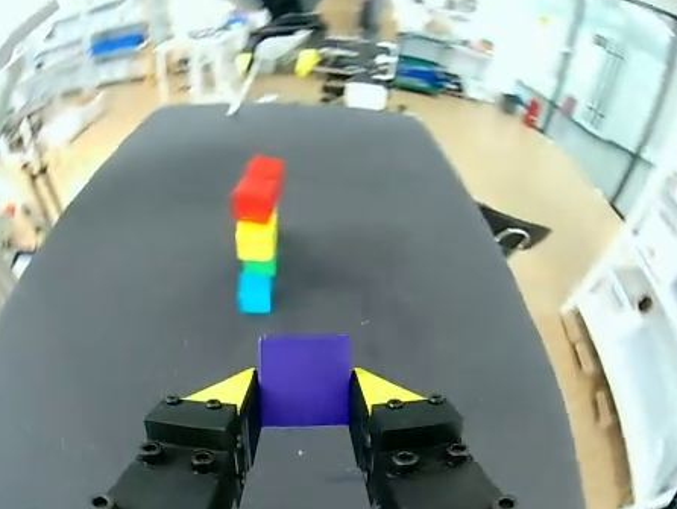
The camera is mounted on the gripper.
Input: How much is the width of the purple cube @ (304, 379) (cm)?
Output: 3.3
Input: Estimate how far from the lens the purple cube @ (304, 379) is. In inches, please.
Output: 4.4
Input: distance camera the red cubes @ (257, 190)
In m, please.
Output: 0.261
